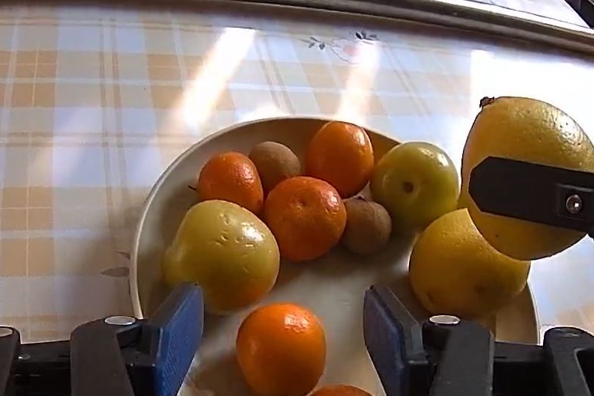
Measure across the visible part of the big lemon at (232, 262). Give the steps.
Real size ~ 4.2 cm
Edge pixels: (176, 232), (273, 284)
Apparent size = sqrt((273 - 176)**2 + (284 - 232)**2) = 110 px
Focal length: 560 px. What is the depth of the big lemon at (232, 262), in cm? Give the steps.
Depth = focal length * real size / apparent size = 560 * 4.2 / 110 = 21.4 cm
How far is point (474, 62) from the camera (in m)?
0.46
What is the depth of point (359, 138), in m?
0.29
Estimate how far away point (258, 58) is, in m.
0.37
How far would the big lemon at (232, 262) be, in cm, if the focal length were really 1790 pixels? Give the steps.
Depth = focal length * real size / apparent size = 1790 * 4.2 / 110 = 68.3 cm
